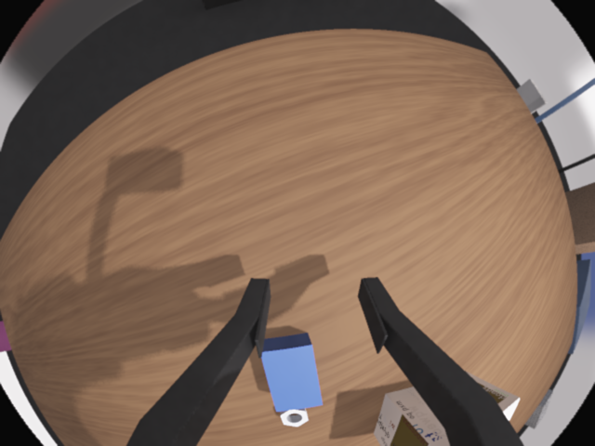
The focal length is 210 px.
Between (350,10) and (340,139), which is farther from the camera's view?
(350,10)

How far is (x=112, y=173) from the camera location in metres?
0.142

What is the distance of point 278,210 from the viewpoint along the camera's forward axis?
147 mm

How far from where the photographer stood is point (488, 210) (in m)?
0.163

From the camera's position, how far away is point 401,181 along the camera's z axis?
0.158 m

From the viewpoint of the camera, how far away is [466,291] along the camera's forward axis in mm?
146

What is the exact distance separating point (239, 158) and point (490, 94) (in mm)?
430

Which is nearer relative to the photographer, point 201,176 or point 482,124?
point 201,176

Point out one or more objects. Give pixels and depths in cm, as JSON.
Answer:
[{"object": "box", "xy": [415, 414], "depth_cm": 9.0}, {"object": "block", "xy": [291, 372], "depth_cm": 10.7}, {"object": "nut", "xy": [294, 418], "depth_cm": 11.6}]

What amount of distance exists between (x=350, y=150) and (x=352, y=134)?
1.7cm

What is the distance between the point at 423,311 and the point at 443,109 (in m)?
0.223

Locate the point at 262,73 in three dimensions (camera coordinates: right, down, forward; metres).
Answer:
(-0.034, -0.146, 0.168)

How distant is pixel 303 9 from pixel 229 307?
214.2cm

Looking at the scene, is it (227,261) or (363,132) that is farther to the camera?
(363,132)

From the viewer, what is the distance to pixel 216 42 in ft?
3.272

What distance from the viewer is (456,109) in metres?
0.183

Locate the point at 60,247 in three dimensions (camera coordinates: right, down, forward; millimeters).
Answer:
(-263, 27, 124)

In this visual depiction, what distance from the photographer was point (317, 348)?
13.2cm
